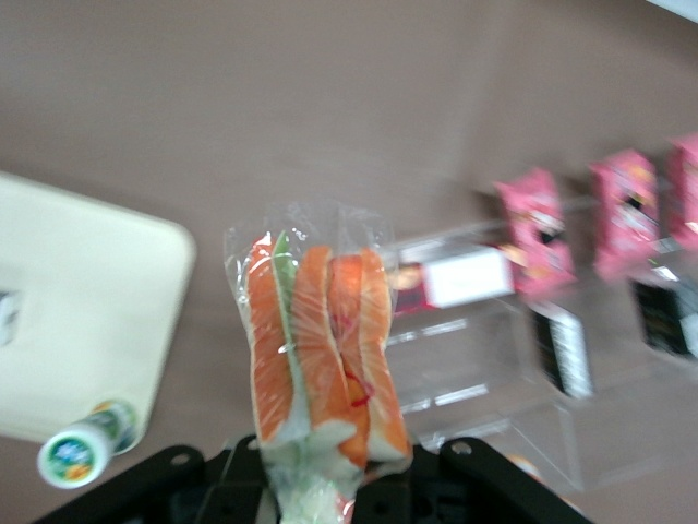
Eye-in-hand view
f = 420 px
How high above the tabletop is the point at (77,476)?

approximately 3.3in

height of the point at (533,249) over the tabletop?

approximately 2.6in

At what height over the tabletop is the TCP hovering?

approximately 13.3in

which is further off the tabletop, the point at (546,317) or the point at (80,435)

the point at (546,317)

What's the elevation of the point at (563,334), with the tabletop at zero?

approximately 5.7in

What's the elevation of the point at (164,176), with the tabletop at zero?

approximately 0.0in

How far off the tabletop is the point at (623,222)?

approximately 2.7in

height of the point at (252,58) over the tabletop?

approximately 0.0in

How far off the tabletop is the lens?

approximately 19.4in

